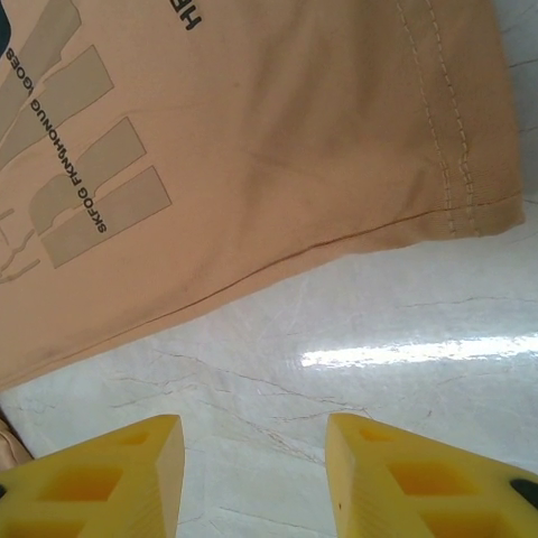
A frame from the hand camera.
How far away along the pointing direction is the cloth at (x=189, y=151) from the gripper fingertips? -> 9.6cm.
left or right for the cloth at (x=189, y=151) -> Left.
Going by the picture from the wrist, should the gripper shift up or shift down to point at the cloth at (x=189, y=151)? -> Up.
